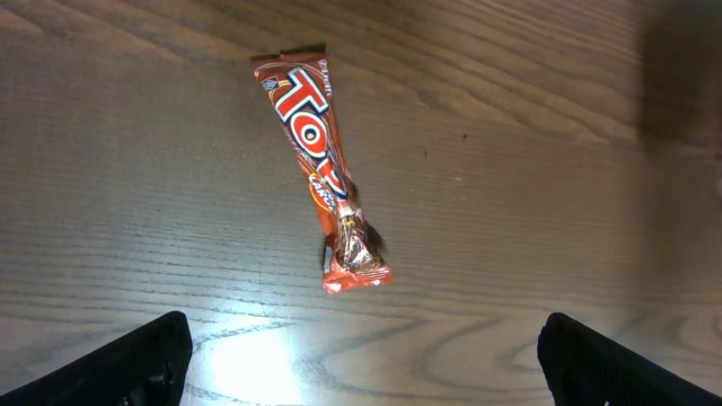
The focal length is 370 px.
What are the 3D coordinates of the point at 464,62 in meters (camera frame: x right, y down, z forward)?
(0.080, -0.113, 0.293)

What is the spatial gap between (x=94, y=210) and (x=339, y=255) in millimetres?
162

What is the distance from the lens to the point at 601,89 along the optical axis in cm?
33.9

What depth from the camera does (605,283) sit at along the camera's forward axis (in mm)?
383

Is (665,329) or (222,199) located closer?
(222,199)

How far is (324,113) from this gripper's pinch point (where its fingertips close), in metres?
0.173

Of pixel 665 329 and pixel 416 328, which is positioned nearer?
pixel 416 328

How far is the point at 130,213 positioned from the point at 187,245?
41 millimetres

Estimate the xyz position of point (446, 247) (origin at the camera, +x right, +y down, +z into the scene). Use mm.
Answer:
(71, 38, 317)

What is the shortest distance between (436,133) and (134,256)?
237 mm

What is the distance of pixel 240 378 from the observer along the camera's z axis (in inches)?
11.14

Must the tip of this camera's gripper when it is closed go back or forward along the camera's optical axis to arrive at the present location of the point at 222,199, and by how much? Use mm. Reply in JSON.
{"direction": "forward", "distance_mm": 161}

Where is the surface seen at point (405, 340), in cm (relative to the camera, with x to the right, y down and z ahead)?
(3.6, 12.0, 32.1)

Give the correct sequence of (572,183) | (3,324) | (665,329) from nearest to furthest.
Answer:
(3,324) < (572,183) < (665,329)

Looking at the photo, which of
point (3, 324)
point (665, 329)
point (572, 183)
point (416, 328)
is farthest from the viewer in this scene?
point (665, 329)

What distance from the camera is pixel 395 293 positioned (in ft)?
1.017

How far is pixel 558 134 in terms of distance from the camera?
33.2 cm

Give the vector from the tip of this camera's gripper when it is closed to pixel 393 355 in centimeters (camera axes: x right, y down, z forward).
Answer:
(2.6, 10.0, 22.5)

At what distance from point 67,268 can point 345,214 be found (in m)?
0.184

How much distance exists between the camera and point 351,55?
26.6cm

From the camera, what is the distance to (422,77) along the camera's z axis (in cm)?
28.4

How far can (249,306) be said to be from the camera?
27.5cm

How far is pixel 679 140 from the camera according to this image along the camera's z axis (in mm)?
380

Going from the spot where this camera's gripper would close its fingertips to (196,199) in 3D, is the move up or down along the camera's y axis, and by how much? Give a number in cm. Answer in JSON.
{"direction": "up", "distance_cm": 3.7}

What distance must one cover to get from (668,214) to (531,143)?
205 millimetres

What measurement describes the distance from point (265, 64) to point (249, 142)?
0.053 meters

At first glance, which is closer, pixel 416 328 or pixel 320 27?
pixel 320 27
